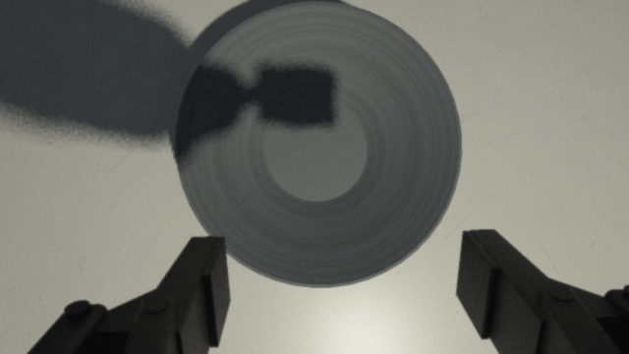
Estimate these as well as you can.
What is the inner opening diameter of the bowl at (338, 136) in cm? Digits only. 15
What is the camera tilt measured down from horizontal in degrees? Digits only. 84
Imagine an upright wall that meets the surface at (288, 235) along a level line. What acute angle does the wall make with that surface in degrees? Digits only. 51
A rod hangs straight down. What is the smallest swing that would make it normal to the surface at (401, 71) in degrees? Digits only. 41
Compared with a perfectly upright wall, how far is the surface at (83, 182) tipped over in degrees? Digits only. 90
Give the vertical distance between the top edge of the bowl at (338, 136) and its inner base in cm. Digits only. 4
